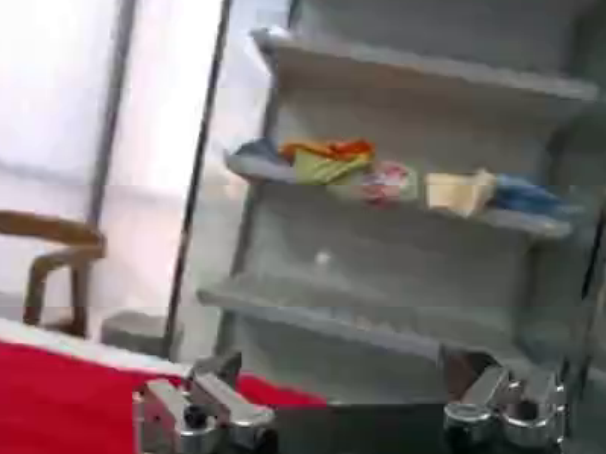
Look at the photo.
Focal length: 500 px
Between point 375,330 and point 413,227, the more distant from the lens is point 413,227.
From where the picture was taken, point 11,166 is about 2.20 metres away.
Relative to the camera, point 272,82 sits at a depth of 1.57 metres.
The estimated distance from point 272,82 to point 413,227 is 0.62 metres.
